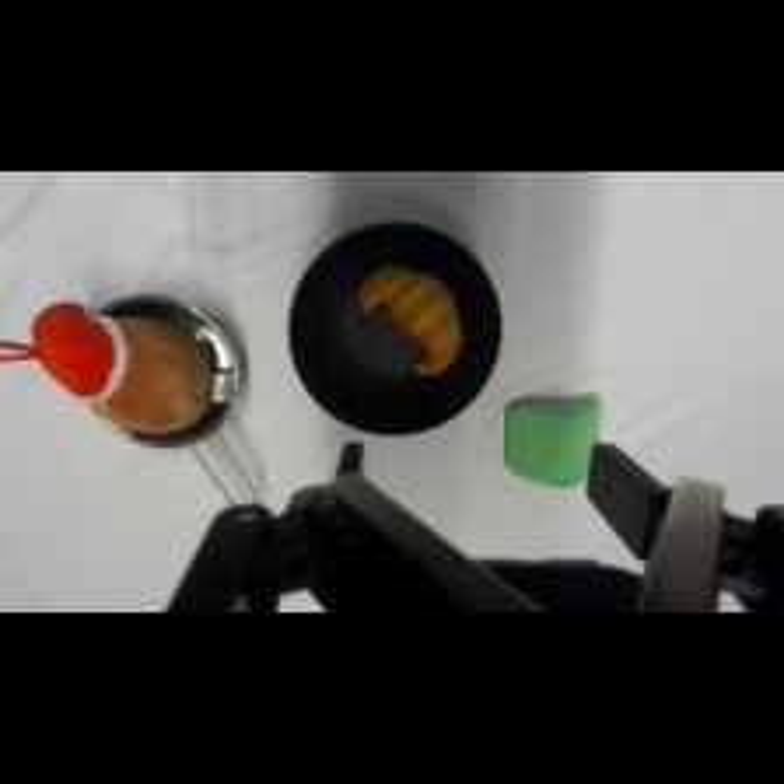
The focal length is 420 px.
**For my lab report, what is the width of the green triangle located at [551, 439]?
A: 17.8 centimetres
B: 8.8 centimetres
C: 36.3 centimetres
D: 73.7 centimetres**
B

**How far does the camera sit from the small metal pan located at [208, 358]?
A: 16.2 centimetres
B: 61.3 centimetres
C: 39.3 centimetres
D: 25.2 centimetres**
C

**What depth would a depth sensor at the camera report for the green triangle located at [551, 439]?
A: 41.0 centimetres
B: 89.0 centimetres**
A

